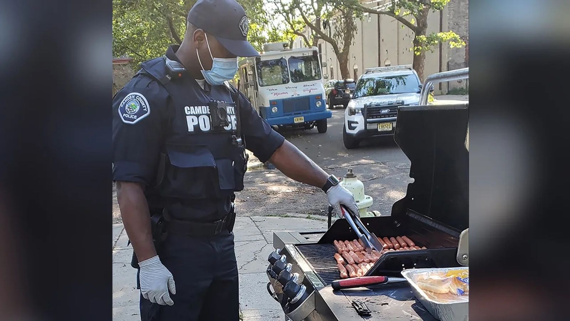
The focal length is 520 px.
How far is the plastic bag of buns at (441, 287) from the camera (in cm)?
222.5
